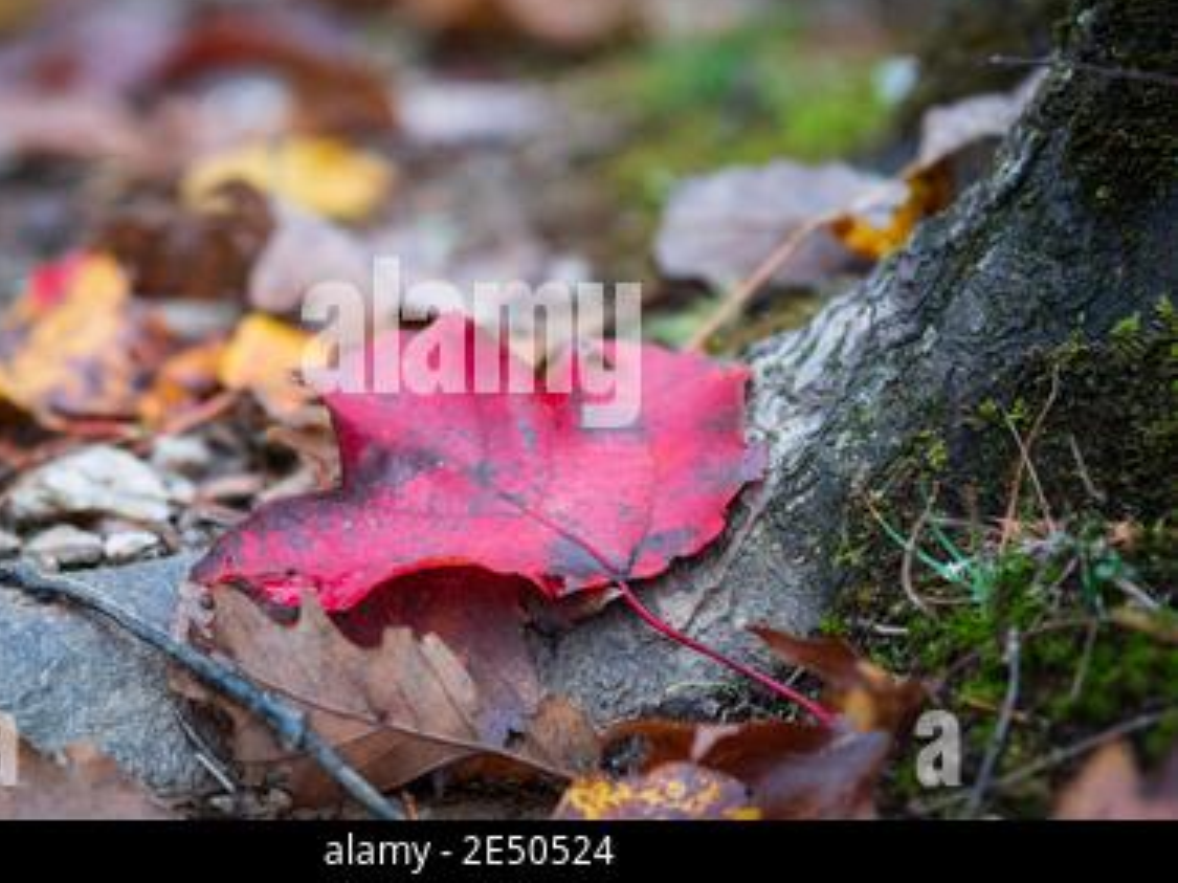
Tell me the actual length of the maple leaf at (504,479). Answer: 8.8 cm
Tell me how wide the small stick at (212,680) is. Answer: 0.4 cm
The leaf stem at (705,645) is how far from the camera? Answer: 35.7 cm
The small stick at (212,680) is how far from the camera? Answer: 34.4 cm
